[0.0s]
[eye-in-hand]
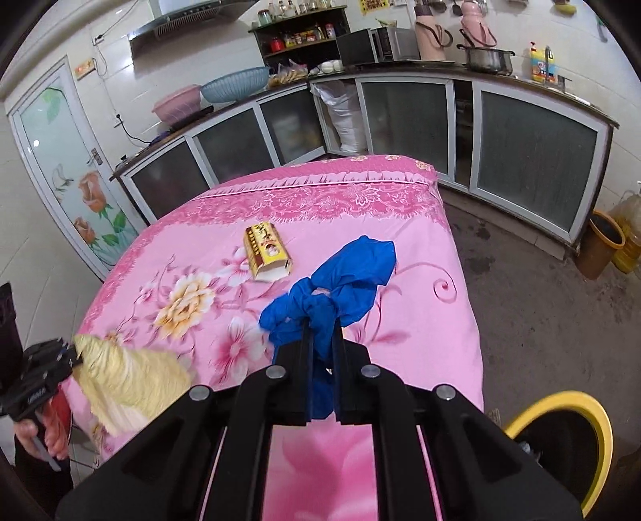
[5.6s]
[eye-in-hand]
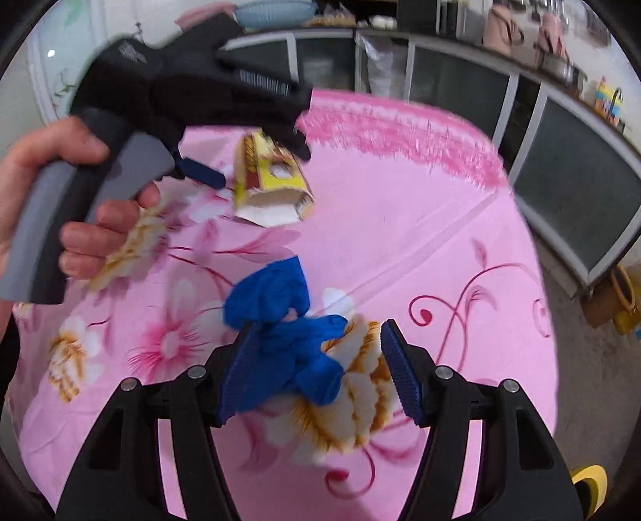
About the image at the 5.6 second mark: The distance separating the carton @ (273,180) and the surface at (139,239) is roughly 6 inches.
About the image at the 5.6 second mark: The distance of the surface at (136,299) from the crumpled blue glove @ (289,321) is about 5 inches.
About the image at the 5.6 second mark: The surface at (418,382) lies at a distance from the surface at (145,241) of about 9 inches.
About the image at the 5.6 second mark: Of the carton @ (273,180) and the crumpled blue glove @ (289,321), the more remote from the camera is the carton.
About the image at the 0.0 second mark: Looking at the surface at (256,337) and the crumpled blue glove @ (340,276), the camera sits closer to the crumpled blue glove @ (340,276).
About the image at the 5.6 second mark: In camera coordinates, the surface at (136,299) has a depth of 6 inches.
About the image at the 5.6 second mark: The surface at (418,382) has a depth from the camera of 3 inches.
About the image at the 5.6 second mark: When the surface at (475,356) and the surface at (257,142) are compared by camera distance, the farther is the surface at (257,142).
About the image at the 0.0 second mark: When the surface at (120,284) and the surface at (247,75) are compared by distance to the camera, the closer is the surface at (120,284).
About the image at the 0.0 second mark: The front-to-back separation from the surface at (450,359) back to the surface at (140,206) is 36 inches.
